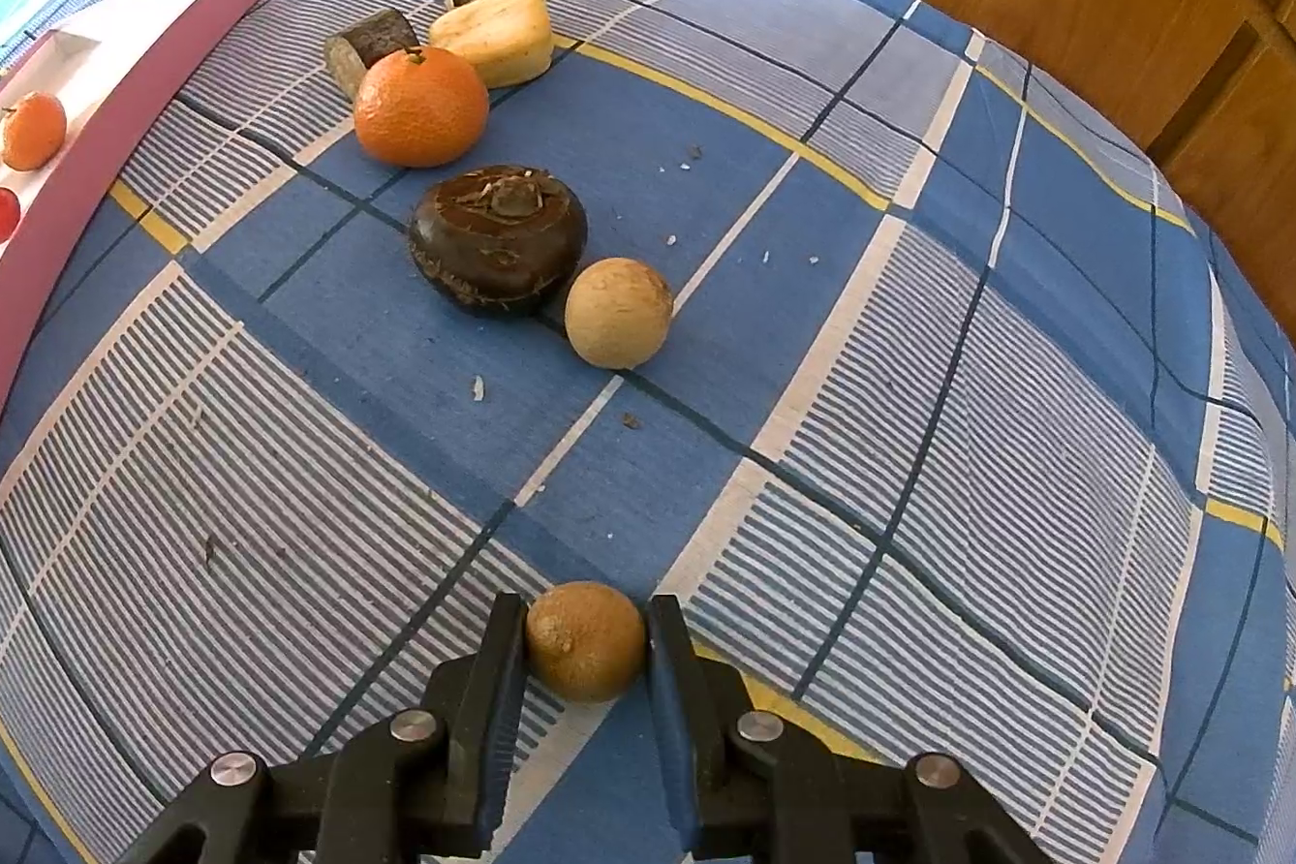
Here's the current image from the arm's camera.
- If the fingers spread to 1 centimeter, is the pale round fruit near (x=619, y=313) too wide for them?
- Yes.
- Image-space vertical direction needed to move the small brown round fruit near (x=585, y=642) onto the pale round fruit near (x=619, y=313): up or down?
- Up.
